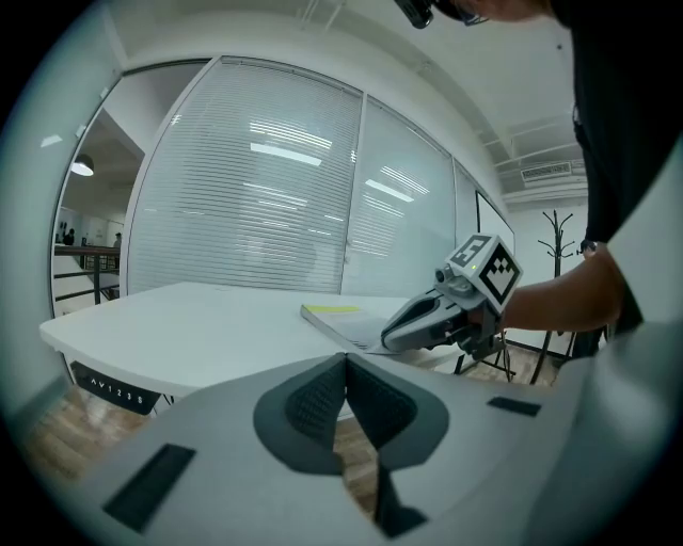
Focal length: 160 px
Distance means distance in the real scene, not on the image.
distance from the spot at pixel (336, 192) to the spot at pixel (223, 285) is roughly 702 millimeters
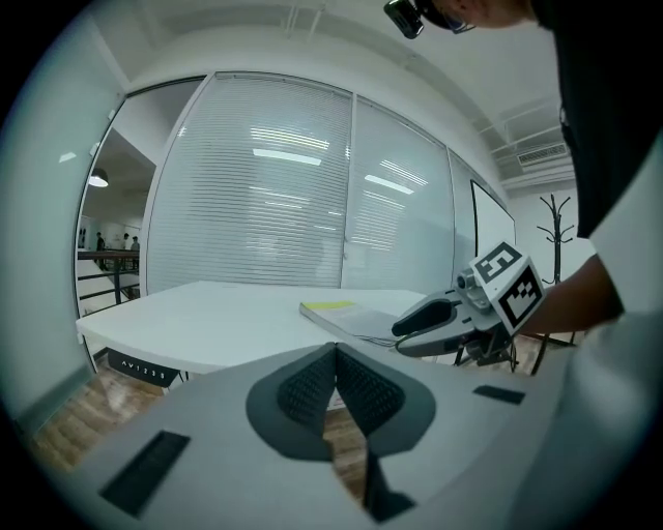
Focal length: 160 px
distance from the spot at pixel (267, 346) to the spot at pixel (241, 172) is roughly 843 millimeters
